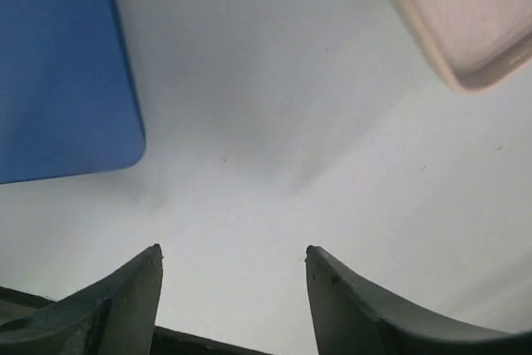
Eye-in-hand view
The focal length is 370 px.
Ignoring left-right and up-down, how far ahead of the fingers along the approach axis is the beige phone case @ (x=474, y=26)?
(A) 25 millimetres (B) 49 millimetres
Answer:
B
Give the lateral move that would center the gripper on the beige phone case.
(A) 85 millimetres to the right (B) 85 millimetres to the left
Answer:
A
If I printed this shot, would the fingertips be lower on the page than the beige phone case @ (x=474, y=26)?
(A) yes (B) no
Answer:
A
